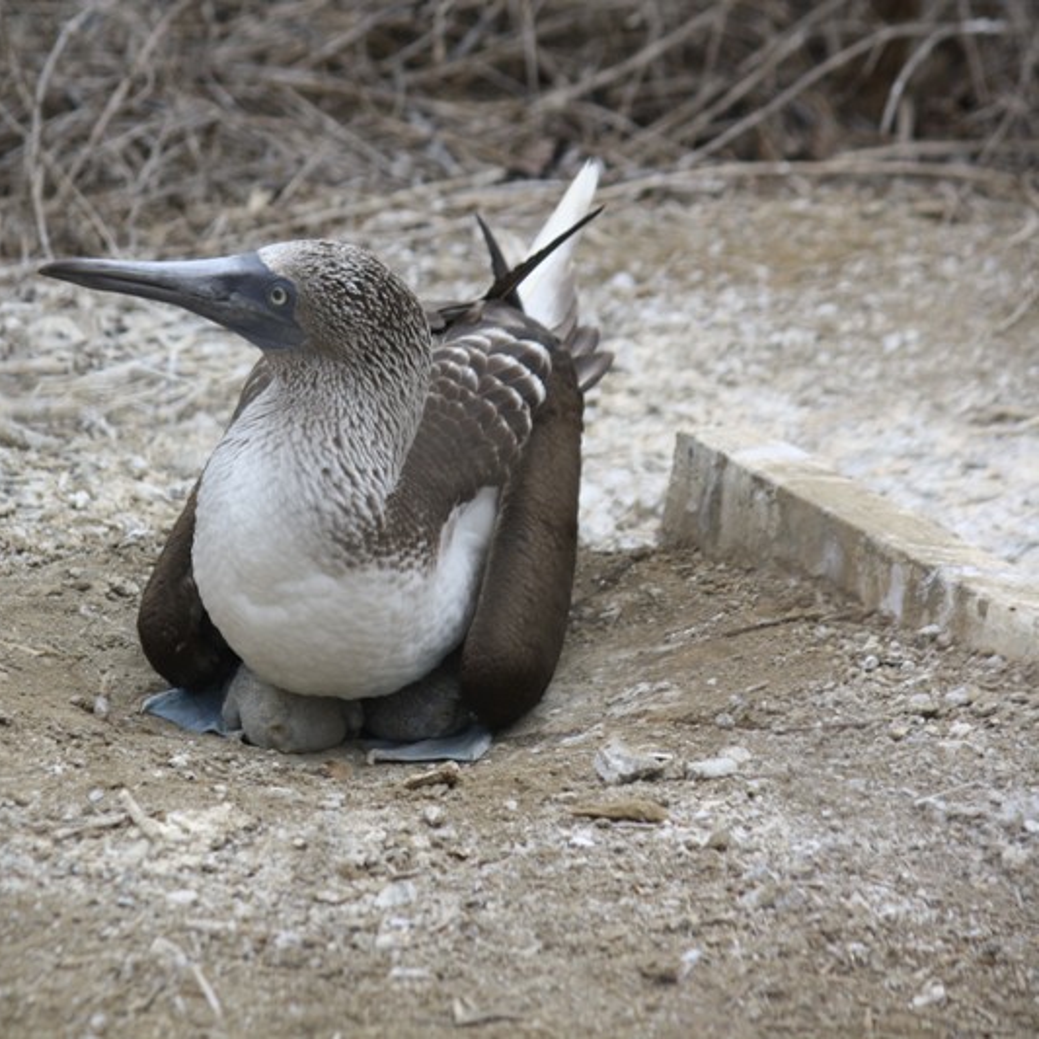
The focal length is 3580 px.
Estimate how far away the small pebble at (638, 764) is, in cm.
785.2
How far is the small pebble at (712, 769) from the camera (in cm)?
780.5
